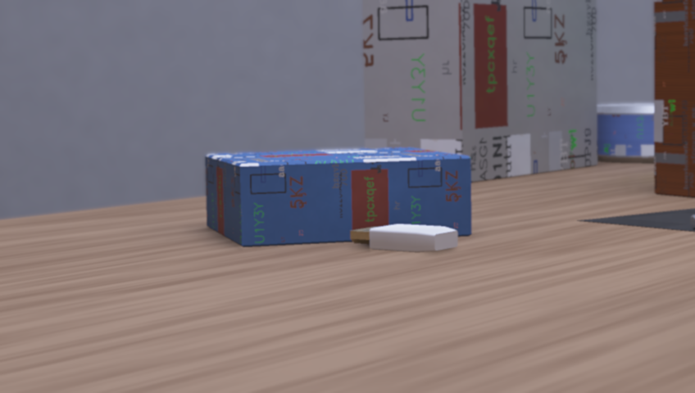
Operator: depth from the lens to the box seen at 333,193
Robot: 517 mm.
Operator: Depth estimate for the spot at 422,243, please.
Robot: 485 mm.
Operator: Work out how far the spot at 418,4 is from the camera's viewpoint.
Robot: 783 mm.
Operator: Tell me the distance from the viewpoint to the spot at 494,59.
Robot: 797 mm.
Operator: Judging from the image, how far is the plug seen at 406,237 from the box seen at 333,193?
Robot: 40 mm.
